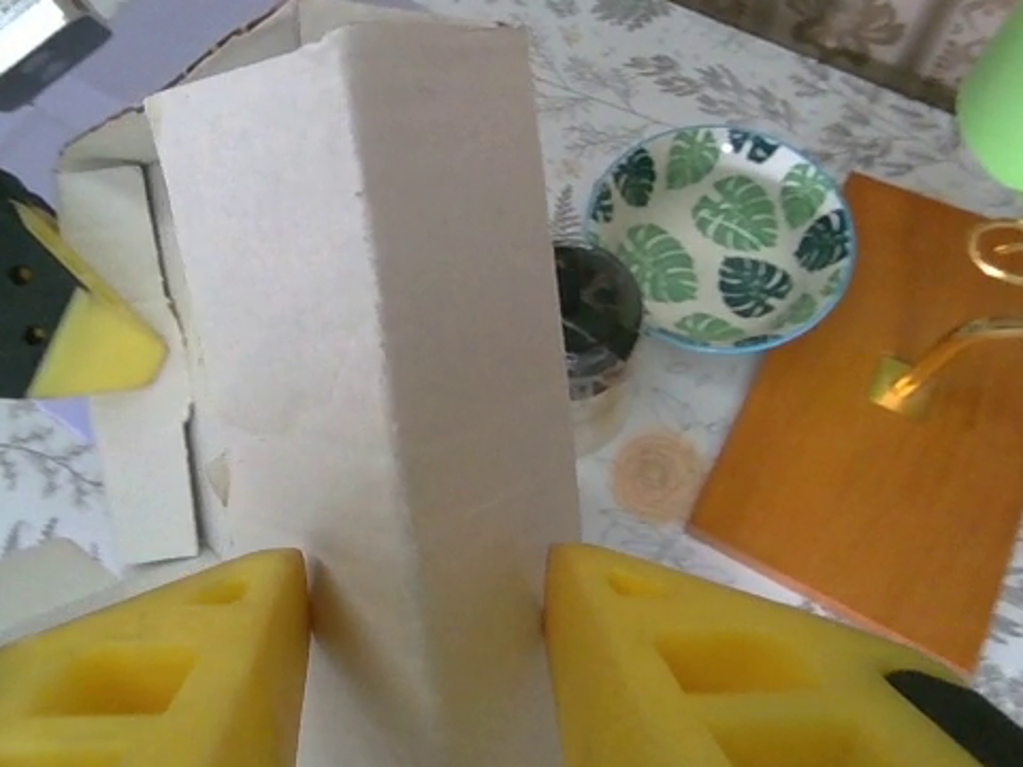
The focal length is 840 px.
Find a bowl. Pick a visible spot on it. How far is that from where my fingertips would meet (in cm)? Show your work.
Where the fingertips would meet: at (426, 584), depth ≈ 9.3 cm
Bowl: at (719, 237), depth ≈ 43.9 cm
Forward = object depth - fingertip depth = 43.9 - 9.3 = 34.6 cm
Right of the fingertips ≈ 15.9 cm
Down from the fingertips ≈ -5.2 cm
Straight-line distance = √(forward² + right² + down²) = √(34.6² + 15.9² + (-5.2)²) = 38.4 cm
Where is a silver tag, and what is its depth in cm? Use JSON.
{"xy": [1, 24], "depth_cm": 22.6}
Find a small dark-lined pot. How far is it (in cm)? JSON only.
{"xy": [597, 316], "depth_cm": 32.2}
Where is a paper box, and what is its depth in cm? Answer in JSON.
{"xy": [367, 269], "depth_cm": 8.0}
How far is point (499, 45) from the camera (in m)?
0.091
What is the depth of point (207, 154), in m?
0.091
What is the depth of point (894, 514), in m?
0.358
